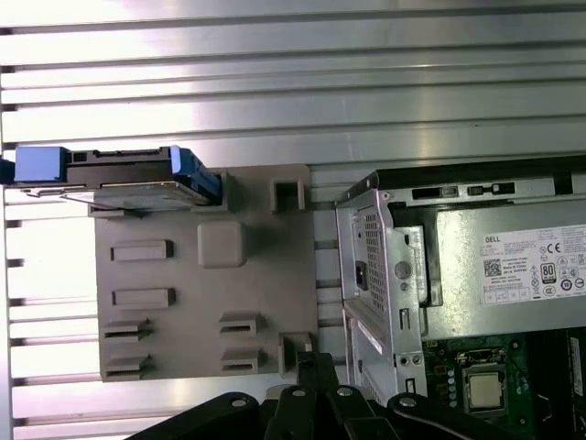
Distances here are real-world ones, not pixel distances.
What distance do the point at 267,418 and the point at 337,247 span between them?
0.885 feet

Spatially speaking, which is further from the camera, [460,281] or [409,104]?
[409,104]

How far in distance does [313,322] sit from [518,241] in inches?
8.12

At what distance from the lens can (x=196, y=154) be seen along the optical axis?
37.0cm

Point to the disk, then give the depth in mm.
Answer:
(138,179), 215 mm

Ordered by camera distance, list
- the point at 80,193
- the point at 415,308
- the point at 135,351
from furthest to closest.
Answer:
the point at 135,351
the point at 80,193
the point at 415,308

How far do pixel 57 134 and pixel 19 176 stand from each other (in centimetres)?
19.1

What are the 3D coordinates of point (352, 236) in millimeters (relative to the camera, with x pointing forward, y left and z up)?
(358, -58, -11)

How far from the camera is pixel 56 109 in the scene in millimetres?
368

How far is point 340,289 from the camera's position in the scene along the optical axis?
36.9 centimetres

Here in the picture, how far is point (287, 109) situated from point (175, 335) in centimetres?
25.5

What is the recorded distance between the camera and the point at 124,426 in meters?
0.36

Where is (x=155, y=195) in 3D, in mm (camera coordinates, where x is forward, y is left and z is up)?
(254, 97, 20)

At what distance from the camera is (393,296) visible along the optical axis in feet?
0.65

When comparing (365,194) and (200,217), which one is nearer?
(365,194)

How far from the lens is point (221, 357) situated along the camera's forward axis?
1.173 feet

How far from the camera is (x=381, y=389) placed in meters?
0.23

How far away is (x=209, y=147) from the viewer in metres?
0.37
